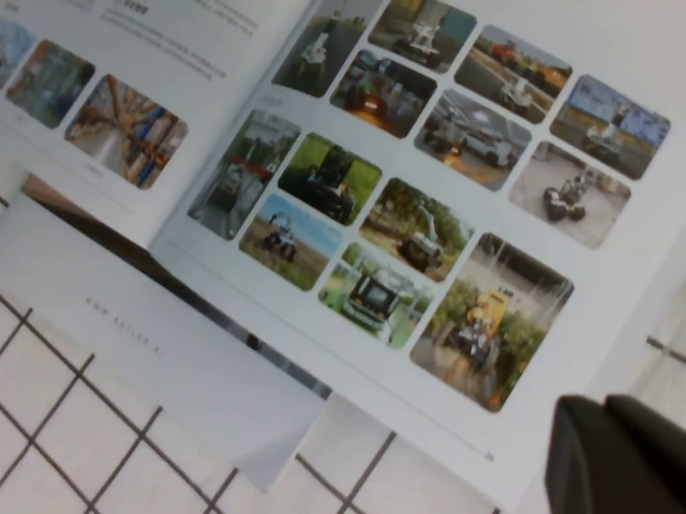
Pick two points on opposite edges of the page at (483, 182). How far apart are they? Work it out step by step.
Physical span: about 19.9 cm
Edges: (291, 46), (657, 305)
Apparent span = sqrt((657 - 291)^2 + (305 - 46)^2) = 448 px
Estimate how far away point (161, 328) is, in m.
0.312
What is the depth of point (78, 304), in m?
0.327
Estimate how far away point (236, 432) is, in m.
0.288
